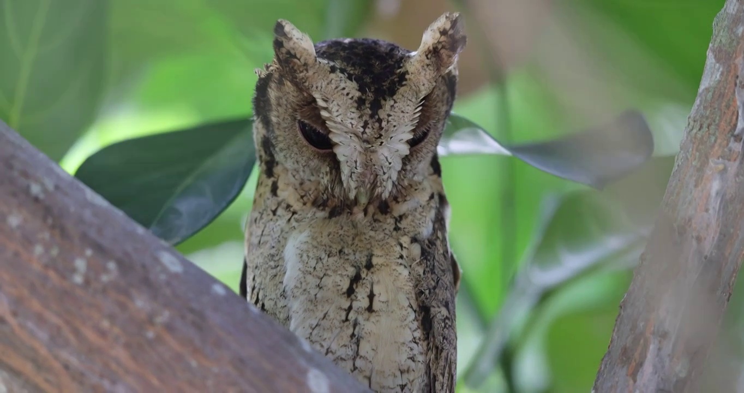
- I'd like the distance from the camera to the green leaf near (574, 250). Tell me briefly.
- 42.5cm.
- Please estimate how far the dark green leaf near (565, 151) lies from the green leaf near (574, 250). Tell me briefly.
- Roughly 8.0cm.
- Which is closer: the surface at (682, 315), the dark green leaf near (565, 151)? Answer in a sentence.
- The surface at (682, 315) is nearer.
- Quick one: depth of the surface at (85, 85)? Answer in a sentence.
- It's about 37.3cm away.
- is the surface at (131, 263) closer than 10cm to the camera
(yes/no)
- No
